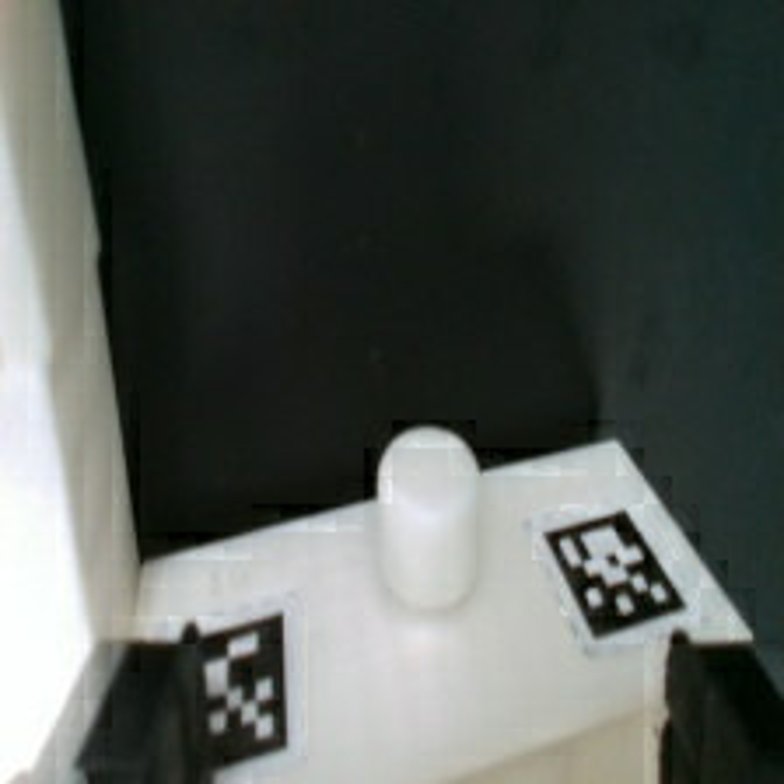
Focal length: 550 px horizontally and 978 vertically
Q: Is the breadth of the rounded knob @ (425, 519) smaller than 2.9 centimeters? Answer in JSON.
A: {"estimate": true}
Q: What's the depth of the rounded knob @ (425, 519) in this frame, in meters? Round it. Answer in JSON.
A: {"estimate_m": 0.09}
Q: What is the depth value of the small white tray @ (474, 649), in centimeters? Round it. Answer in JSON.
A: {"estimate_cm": 9}
